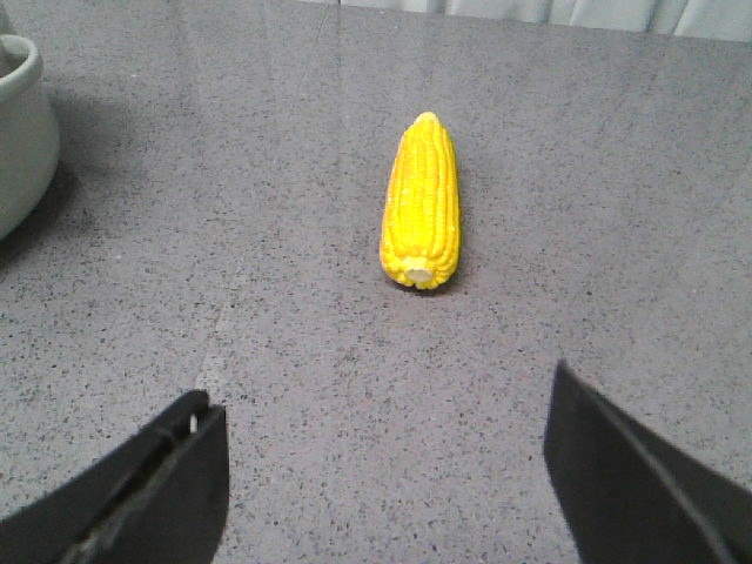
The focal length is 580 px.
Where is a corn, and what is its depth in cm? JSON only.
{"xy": [421, 210], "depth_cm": 37.0}
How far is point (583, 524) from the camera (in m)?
0.100
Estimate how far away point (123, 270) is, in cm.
38.2
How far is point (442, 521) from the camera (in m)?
0.284
